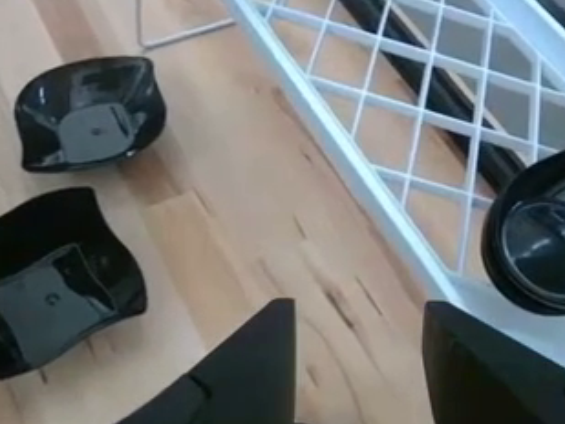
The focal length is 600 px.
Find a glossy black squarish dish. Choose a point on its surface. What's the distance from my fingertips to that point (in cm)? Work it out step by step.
Where the fingertips would meet: at (361, 322), depth ~ 10.9 cm
Glossy black squarish dish: at (37, 273), depth ~ 33.3 cm
Ahead = object depth - fingertip depth = 33.3 - 10.9 = 22.4 cm
Right of the fingertips ~ -16.0 cm
Down from the fingertips ~ 1.1 cm
Distance = sqrt(ahead**2 + right**2 + down**2) = sqrt(22.4**2 + (-16.0)**2 + 1.1**2) = 27.5 cm
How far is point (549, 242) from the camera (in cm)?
19.9
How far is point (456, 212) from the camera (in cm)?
40.5
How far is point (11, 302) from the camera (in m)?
0.322
